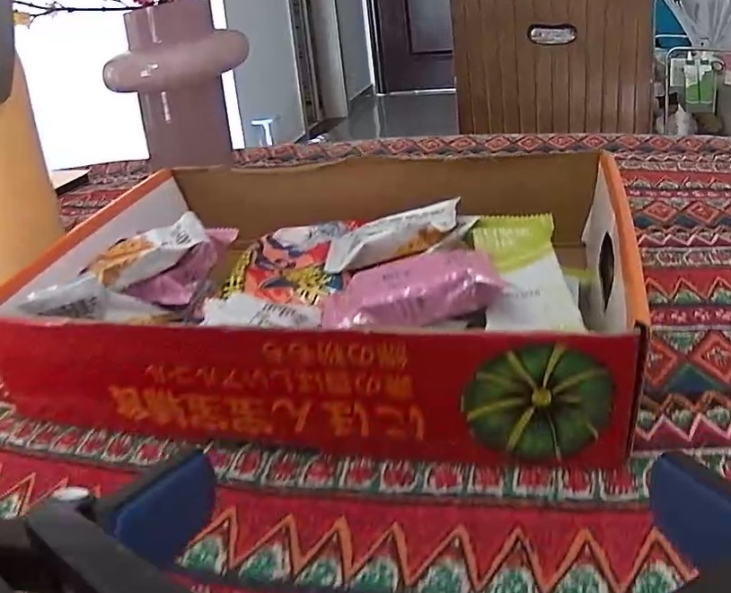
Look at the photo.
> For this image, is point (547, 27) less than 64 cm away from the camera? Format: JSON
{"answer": false}
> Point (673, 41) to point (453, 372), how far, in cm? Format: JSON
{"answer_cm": 223}
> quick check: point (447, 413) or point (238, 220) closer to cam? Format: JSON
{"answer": "point (447, 413)"}
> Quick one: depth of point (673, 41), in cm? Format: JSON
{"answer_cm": 201}
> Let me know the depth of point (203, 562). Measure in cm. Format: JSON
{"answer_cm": 24}
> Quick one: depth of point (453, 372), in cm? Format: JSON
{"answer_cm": 25}
